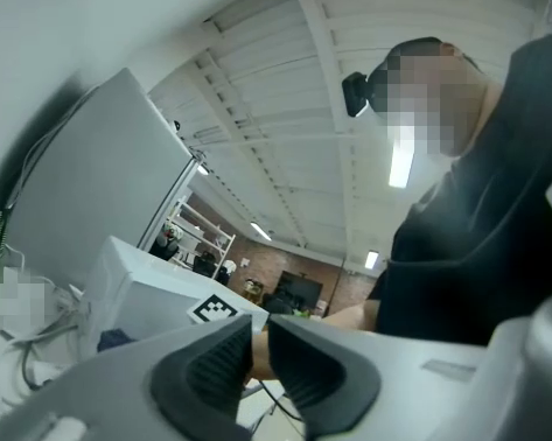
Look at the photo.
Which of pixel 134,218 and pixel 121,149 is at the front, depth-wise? Pixel 121,149 is nearer.
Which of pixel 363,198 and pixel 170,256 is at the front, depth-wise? Pixel 170,256 is nearer.
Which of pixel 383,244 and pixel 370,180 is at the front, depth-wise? Pixel 370,180 is nearer.
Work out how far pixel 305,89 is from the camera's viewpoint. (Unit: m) Close to 1.60 m.
